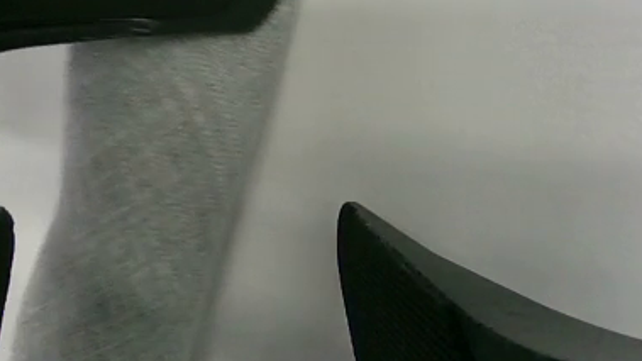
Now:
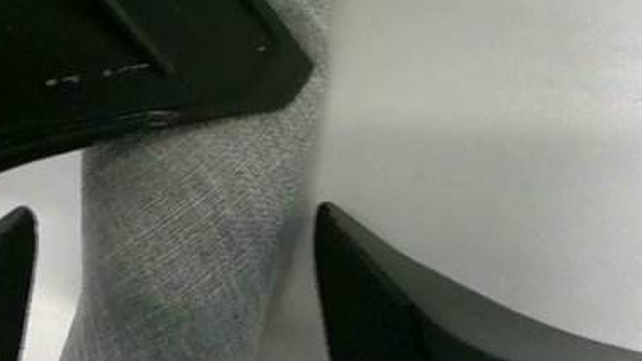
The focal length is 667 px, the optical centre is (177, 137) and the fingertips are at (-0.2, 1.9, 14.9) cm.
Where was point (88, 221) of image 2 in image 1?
[71, 123]
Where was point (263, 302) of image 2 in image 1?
[227, 204]
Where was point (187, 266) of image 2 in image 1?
[159, 167]
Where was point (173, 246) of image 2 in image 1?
[147, 148]
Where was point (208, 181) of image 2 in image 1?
[182, 90]
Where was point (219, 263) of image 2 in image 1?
[188, 165]
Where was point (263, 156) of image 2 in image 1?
[232, 72]
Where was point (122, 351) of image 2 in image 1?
[96, 241]
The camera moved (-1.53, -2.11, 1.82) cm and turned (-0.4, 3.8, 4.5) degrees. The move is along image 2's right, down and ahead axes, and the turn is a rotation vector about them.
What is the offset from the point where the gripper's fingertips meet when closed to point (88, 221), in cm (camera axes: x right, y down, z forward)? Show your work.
In image 1: (71, 123)
Lens distortion: small
Without the rotation = (71, 123) rotated by (0.4, -3.8, -4.5) degrees = (24, 128)
Shift in y = 128 - 221 = -93 px
Pixels from centre = 128 - 137 = -9 px
Depth = (focal length · move down - pixels from centre · move ahead) / shift = (667 · (-2.11) - (-9) · 1.82) / (-93) = (-1407.37 - (-16.38)) / (-93) = -1390.99 / (-93) = 15.0 cm
Right of the camera = (x - centre x) · depth / focal length = (88 - 177) · 15.0 / 667 = -2.0 cm
Down from the camera = (y - centre y) · depth / focal length = (221 - 137) · 15.0 / 667 = 1.9 cm
From the fingertips = (right, down, depth) - fingertips = (-2.0, 1.9, 15.0) - (-0.2, 1.9, 14.9) = (-1.8, 0.0, 0.1) cm
Would the fingertips close on that exact spot? yes
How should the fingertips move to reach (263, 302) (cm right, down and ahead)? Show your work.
In image 1: (227, 204)
Lens distortion: small
Without the rotation = (227, 204) rotated by (0.4, -3.8, -4.5) degrees = (188, 197)
Shift in y = 197 - 302 = -105 px
Pixels from centre = 197 - 137 = 60 px
Depth = (focal length · move down - pixels from centre · move ahead) / shift = (667 · (-2.11) - 60 · 1.82) / (-105) = (-1407.37 - 109.2) / (-105) = -1516.57 / (-105) = 14.4 cm
Right of the camera = (x - centre x) · depth / focal length = (263 - 177) · 14.4 / 667 = 1.9 cm
Down from the camera = (y - centre y) · depth / focal length = (302 - 137) · 14.4 / 667 = 3.6 cm
From the fingertips = (right, down, depth) - fingertips = (1.9, 3.6, 14.4) - (-0.2, 1.9, 14.9) = (2.1, 1.7, -0.5) cm
Would the fingertips close on that exact spot? maybe
